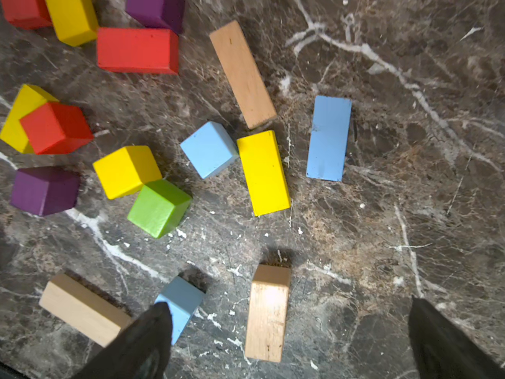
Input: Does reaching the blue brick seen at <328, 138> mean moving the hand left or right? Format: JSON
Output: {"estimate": "right"}
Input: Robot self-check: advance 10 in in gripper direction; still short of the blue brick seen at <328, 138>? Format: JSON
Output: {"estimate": false}
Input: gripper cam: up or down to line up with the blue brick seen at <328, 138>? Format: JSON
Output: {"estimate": "up"}
